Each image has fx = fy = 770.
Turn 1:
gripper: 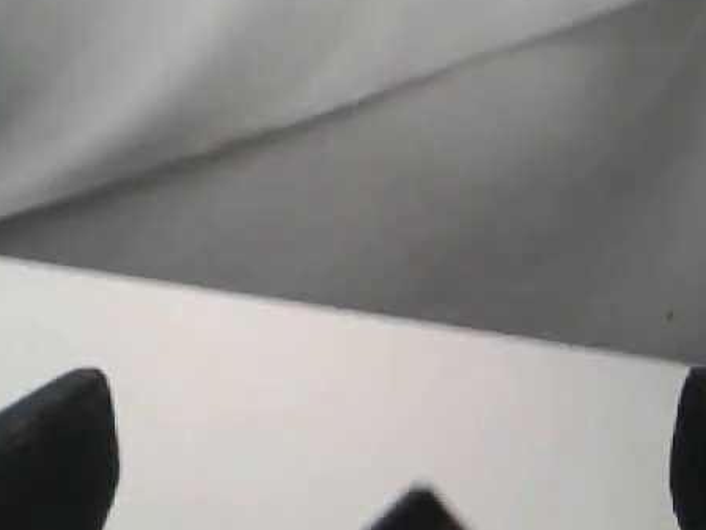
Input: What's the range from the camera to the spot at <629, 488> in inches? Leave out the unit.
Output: 14.7
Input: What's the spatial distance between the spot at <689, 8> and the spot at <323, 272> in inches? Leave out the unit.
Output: 16.7
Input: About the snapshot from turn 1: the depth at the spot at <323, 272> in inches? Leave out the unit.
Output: 32.2
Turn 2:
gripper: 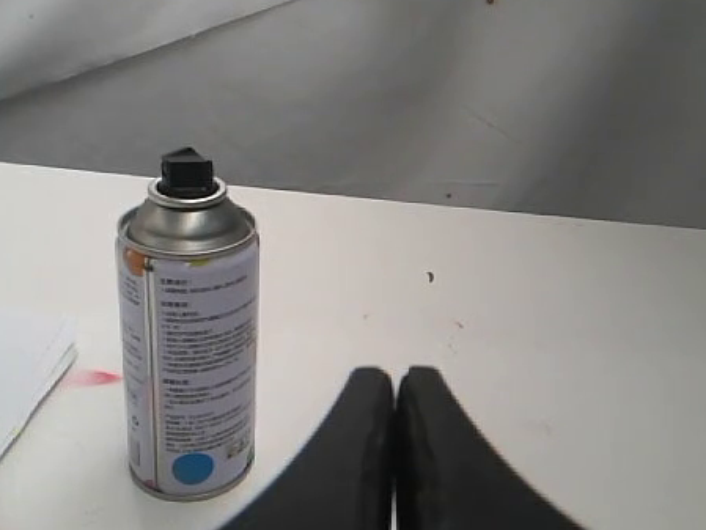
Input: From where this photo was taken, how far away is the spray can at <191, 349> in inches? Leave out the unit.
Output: 13.2
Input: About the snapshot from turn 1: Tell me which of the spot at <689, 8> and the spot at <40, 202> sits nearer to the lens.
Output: spot at <689, 8>
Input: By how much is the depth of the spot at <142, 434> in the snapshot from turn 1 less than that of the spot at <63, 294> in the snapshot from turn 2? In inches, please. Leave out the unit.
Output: 5.3
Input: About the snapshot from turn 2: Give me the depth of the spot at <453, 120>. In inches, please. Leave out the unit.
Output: 38.5
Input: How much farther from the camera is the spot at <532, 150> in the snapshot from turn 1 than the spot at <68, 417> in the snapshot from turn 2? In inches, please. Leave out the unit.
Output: 12.2
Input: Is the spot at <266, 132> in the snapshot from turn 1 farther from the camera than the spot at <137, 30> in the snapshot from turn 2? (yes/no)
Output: No.
